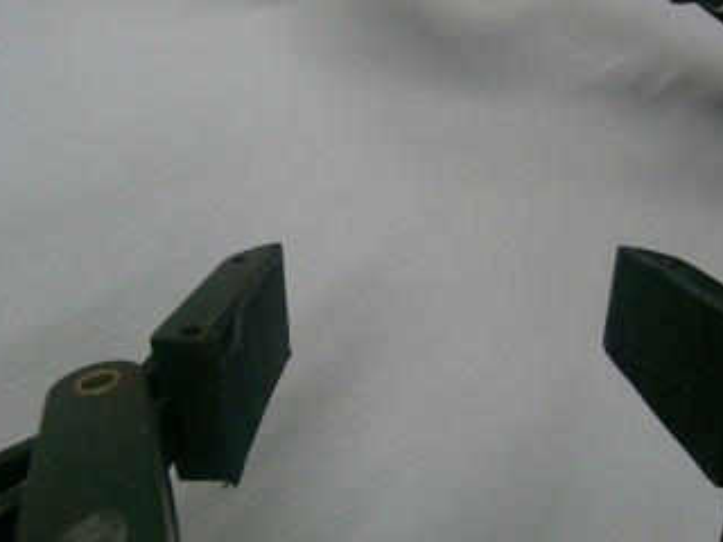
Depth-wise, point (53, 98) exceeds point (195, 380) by 4.3 in.
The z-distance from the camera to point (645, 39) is 14.4 in.
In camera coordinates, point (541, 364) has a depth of 7.0 in.
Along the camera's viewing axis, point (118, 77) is 7.4 in out.
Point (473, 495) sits 5.7 in from the camera.
